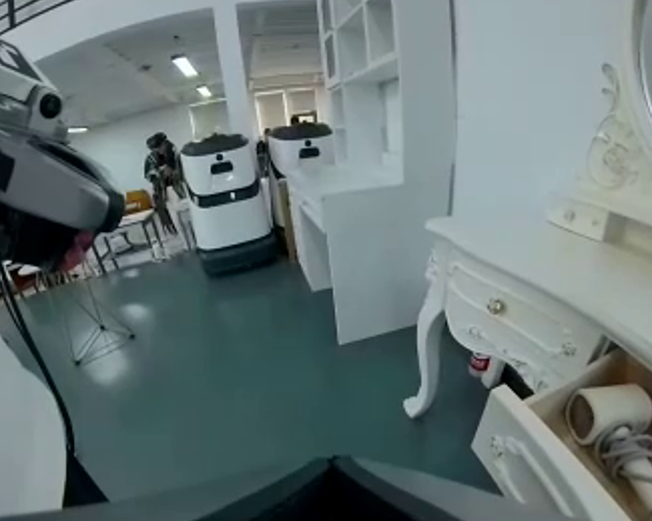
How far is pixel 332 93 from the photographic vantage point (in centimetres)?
196.2

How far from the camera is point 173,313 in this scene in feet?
6.639

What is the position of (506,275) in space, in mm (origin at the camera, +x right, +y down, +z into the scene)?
(337, 19, 518)

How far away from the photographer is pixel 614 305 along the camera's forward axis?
1.170 ft

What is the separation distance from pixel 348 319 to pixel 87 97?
5.094 m

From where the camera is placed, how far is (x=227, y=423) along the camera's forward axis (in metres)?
1.121

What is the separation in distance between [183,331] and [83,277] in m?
2.308

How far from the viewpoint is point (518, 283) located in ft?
1.624

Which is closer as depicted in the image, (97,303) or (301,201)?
(301,201)

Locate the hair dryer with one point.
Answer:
(620,421)

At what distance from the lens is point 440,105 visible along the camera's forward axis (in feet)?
3.958

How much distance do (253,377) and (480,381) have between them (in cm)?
106.5

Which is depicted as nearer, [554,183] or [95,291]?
[554,183]

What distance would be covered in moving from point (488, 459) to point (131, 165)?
17.311 feet

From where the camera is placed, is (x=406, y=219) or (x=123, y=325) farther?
(x=123, y=325)

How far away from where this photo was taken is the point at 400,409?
1105 millimetres

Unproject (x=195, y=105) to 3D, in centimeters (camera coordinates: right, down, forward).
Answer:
(-188.8, -232.6, 417.8)

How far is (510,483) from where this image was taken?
0.822ft
